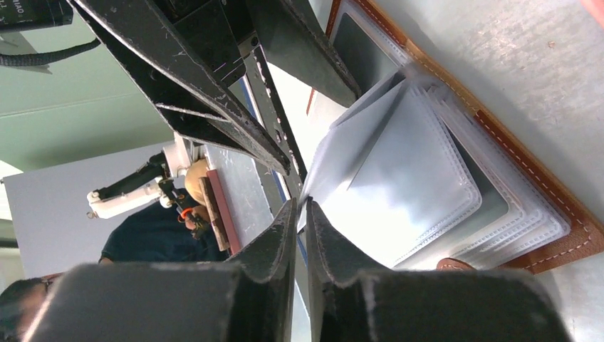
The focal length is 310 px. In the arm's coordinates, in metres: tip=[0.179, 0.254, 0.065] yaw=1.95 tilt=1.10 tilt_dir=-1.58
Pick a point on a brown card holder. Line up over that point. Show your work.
Brown card holder: at (580, 245)
Where the gripper would land: (362, 185)
Offset right in the image ≈ 0.086 m
Offset up in the image ≈ 0.023 m (measured parallel to the ground, though from here the point appears below the landing spot)
Image right, in the arm's axes = (cos(yaw), sin(yaw)) = (cos(1.95), sin(1.95)) = (-0.370, 0.929)
Image up, in the arm's axes = (-sin(yaw), cos(yaw)) = (-0.929, -0.370)
Move = offset right × image right + offset up × image up = 0.086 × (-0.370, 0.929) + 0.023 × (-0.929, -0.370) = (-0.053, 0.071) m
Target = tip + move = (0.179, 0.254) + (-0.053, 0.071) = (0.126, 0.325) m
Distance to move = √((-0.053)² + 0.071²) = 0.089 m
Lined up before moving (within 0.02 m)? 0.089 ≥ 0.02, so no
